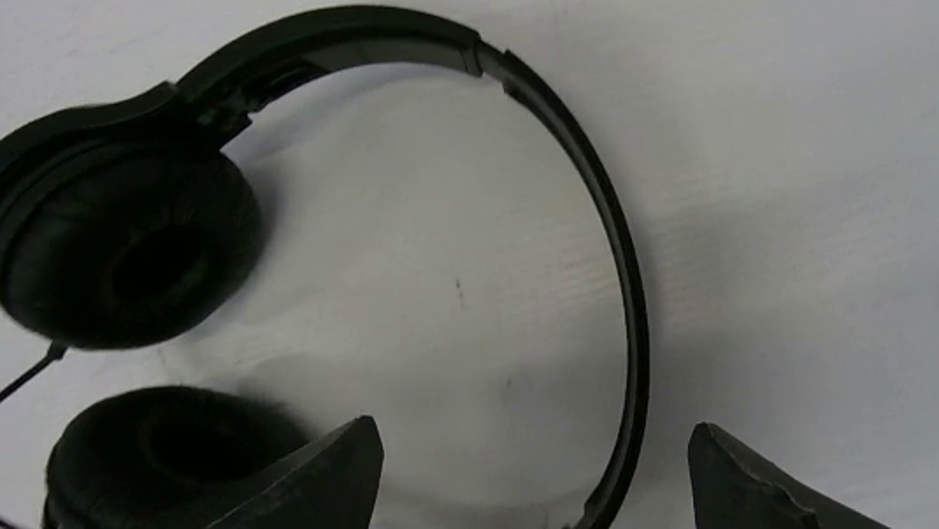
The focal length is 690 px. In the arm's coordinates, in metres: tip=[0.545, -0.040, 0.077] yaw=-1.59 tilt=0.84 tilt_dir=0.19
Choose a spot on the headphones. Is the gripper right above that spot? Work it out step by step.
Headphones: pixel (130, 222)
Going straight down, the gripper lands at: (582, 408)
Offset right in the image ≈ -0.108 m
Offset up in the image ≈ 0.050 m
Image right, in the arm's axes = (cos(yaw), sin(yaw)) = (cos(-1.59), sin(-1.59)) = (-0.019, -1.000)
Image up, in the arm's axes = (-sin(yaw), cos(yaw)) = (1.000, -0.019)
Move = offset right × image right + offset up × image up = -0.108 × (-0.019, -1.000) + 0.050 × (1.000, -0.019) = (0.052, 0.107) m
New position = tip + move = (0.545, -0.040) + (0.052, 0.107) = (0.597, 0.067) m
Length of the move = √(0.052² + 0.107²) = 0.119 m
Lined up (within 0.02 m)? 0.119 ≥ 0.02, so no
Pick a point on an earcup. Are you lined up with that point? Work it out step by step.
Earcup: pixel (146, 450)
Going straight down, the gripper lands at: (582, 408)
Offset right in the image ≈ -0.115 m
Offset up in the image ≈ -0.011 m
Image right, in the arm's axes = (cos(yaw), sin(yaw)) = (cos(-1.59), sin(-1.59)) = (-0.019, -1.000)
Image up, in the arm's axes = (-sin(yaw), cos(yaw)) = (1.000, -0.019)
Move = offset right × image right + offset up × image up = -0.115 × (-0.019, -1.000) + (-0.011) × (1.000, -0.019) = (-0.009, 0.115) m
New position = tip + move = (0.545, -0.040) + (-0.009, 0.115) = (0.536, 0.075) m
Length of the move = √((-0.009)² + 0.115²) = 0.115 m
Lined up (within 0.02 m)? 0.115 ≥ 0.02, so no
